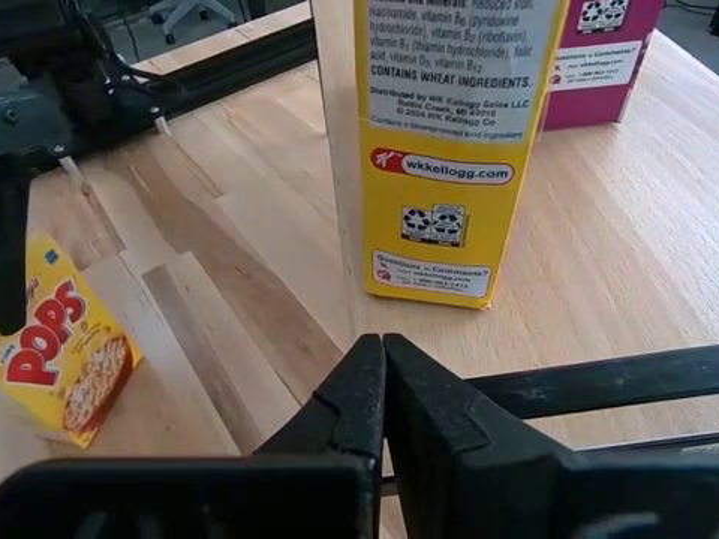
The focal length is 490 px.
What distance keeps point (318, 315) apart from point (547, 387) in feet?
0.839

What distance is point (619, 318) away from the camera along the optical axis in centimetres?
15.9

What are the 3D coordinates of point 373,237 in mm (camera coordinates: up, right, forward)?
(10, 4, 151)

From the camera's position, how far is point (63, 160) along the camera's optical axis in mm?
501

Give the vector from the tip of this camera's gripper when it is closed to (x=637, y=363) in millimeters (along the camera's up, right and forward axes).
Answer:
(-2, 55, 0)

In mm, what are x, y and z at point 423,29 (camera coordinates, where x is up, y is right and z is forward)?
(51, 13, 103)

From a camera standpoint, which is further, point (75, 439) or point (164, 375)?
point (164, 375)

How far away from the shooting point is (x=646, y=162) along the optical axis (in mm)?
208

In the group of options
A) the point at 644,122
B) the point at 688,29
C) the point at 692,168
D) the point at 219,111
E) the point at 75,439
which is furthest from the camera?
the point at 688,29

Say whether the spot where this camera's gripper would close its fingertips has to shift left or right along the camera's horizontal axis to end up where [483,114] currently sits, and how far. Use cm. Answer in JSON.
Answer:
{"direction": "right", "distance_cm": 2.2}

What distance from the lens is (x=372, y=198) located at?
0.140 meters

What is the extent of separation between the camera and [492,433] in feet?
0.208

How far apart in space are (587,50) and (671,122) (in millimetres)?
63

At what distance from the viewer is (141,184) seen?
480mm

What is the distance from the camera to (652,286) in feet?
0.544

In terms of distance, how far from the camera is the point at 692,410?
0.453 feet

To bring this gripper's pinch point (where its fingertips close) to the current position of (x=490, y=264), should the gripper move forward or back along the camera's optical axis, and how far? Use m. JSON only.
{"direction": "forward", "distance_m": 0.040}

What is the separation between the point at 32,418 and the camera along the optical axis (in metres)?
0.269

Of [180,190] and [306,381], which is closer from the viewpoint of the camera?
[306,381]

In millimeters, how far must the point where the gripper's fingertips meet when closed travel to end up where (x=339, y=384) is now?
33

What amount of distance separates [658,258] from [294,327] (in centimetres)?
23.6

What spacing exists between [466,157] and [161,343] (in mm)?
294

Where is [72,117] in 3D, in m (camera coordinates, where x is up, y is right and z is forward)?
(0.165, -0.312, 0.512)

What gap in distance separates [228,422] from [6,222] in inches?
6.57

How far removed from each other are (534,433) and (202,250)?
14.94 inches

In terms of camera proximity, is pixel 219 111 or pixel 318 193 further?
pixel 219 111

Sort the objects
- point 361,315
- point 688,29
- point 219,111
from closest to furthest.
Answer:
point 361,315 → point 219,111 → point 688,29
